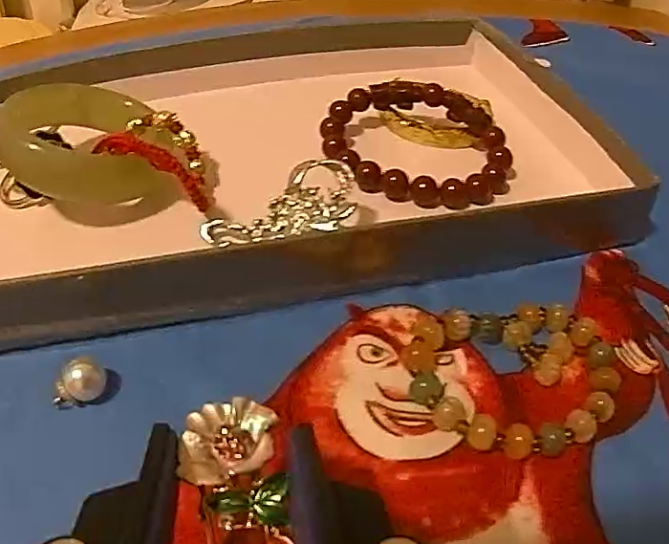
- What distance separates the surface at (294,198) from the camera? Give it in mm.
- Roughly 213 millimetres.
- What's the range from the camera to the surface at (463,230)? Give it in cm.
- Maybe 19.4 centimetres.
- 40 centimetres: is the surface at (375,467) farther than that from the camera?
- no
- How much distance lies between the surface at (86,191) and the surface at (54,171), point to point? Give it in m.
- Around 0.014 metres.
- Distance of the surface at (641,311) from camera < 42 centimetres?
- yes
